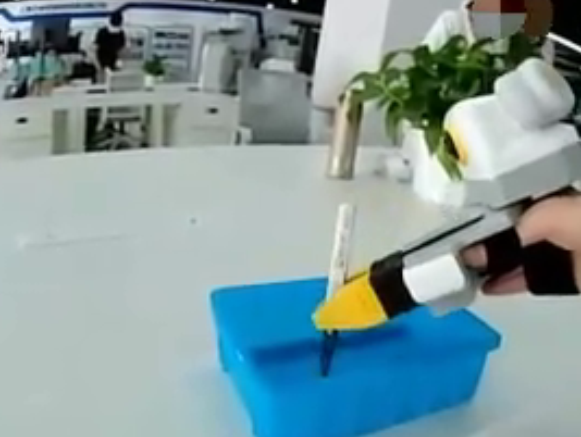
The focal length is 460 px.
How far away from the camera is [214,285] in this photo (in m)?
0.45

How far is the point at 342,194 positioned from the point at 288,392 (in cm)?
61.0

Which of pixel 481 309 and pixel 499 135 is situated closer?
pixel 499 135

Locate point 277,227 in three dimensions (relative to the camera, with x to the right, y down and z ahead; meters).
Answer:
(-0.018, 0.012, 0.617)

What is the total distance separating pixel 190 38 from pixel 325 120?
9.790 feet

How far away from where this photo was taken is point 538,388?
0.30 metres

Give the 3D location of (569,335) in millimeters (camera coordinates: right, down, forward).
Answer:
(263, 113, 371)

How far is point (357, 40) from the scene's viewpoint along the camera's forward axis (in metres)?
3.14

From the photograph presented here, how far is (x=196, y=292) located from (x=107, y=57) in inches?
201.71

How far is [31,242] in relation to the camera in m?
0.52

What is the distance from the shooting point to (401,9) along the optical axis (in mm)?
2854

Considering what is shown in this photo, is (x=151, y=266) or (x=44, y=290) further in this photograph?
(x=151, y=266)

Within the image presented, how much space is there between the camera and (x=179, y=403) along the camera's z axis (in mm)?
281

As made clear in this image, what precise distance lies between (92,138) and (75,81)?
2.547 ft

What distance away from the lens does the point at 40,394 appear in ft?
0.89

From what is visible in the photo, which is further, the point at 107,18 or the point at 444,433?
the point at 107,18

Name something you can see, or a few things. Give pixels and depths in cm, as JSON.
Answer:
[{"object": "container", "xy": [379, 370], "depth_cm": 24.2}]

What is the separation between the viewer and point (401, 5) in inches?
111.94
